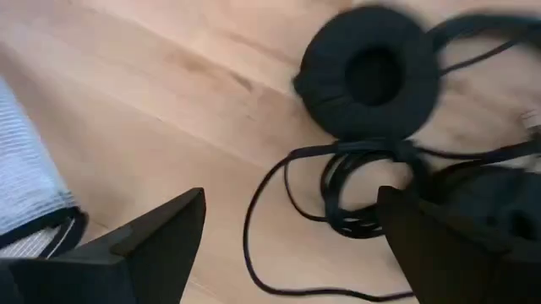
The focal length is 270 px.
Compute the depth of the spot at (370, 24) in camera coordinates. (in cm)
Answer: 13.4
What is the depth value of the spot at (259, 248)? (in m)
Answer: 0.169
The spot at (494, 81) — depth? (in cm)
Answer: 16.4
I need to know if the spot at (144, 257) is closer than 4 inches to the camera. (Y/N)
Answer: Y
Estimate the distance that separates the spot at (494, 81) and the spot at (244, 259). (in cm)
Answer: 18.6
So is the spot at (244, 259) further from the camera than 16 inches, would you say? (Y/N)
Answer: N
